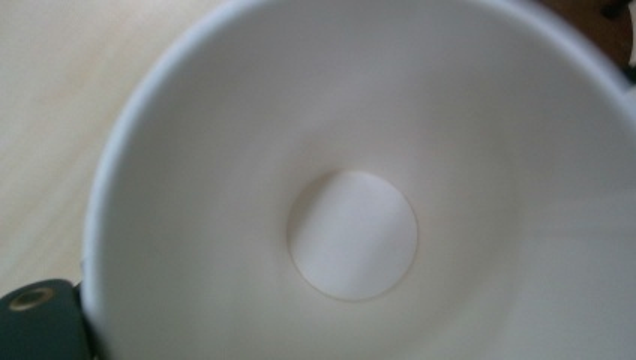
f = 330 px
Camera distance of the spot at pixel (42,54) in cm?
17.7 centimetres

Find the distance between the spot at pixel (42,54) and the empty cup at pixel (353,231). Measure in cm.
19.4 centimetres

closest to cam between the spot at pixel (48,119) and the spot at pixel (314,249)?
the spot at pixel (314,249)

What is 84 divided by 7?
84 divided by 7 is 12.

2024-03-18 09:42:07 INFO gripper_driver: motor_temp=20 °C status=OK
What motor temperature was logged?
The logged motor temperature was 20 °C.

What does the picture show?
A blurry close-up looks down into an empty white round container on a pale wood-look surface, with a dark gripper part at the lower left.

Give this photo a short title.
Inside an Empty White Container

Verify: the spot at pixel (143,44) has smaller depth from the camera than the empty cup at pixel (353,231). (Y/N)
N

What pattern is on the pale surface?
Faint wood grain

